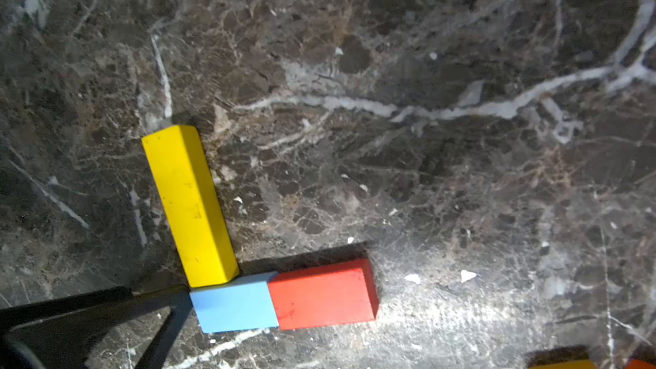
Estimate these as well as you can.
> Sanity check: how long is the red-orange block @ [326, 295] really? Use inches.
about 2.4 in
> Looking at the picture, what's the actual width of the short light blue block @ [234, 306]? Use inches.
about 1.2 in
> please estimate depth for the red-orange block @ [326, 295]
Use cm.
about 15.0 cm
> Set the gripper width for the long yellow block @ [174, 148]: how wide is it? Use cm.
about 3.2 cm
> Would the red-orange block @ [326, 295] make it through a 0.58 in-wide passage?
no
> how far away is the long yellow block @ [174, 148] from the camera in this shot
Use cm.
about 15.4 cm
